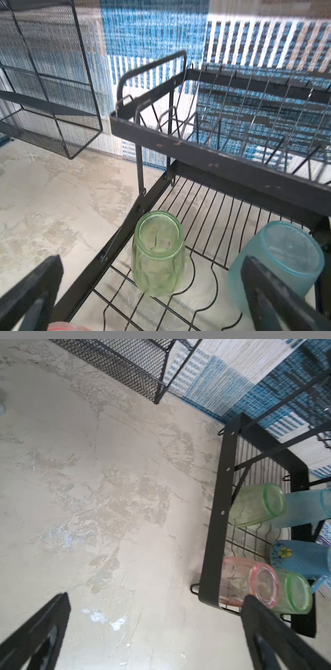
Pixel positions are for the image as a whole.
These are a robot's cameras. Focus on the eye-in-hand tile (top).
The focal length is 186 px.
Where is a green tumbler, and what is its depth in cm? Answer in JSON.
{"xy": [158, 252], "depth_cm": 22.7}
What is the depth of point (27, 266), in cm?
32.3
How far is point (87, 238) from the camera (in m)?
0.36
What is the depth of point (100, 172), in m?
0.50
